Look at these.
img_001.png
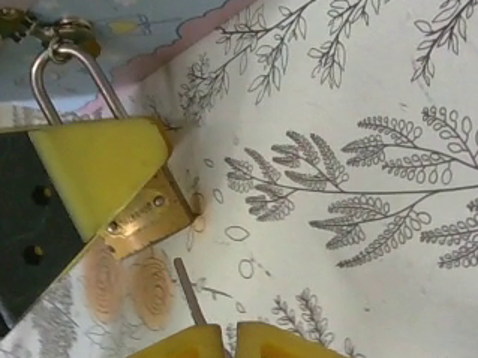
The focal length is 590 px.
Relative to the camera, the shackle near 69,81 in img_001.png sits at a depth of 22.7 cm.
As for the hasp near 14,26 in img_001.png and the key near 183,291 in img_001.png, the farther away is the key.
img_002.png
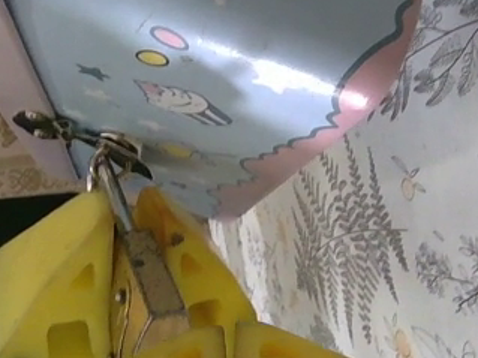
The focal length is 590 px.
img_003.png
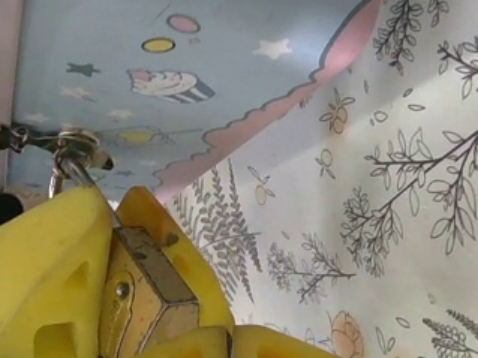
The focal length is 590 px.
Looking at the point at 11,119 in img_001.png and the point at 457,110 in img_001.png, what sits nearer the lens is the point at 457,110 in img_001.png.
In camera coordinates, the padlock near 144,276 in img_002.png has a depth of 11.5 cm.
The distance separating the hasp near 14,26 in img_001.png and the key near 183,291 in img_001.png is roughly 10.0 cm.
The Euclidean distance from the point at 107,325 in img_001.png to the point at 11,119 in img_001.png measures 18.1 cm.
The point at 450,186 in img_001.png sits 12.4 cm from the camera.
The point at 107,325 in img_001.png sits 24.5 cm from the camera.
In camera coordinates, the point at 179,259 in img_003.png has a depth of 12.5 cm.
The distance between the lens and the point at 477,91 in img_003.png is 12.5 cm.
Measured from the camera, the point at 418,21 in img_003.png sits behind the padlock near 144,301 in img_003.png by 2.8 cm.
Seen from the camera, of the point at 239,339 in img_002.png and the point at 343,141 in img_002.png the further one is the point at 343,141 in img_002.png.
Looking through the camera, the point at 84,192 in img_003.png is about 12.3 cm away.
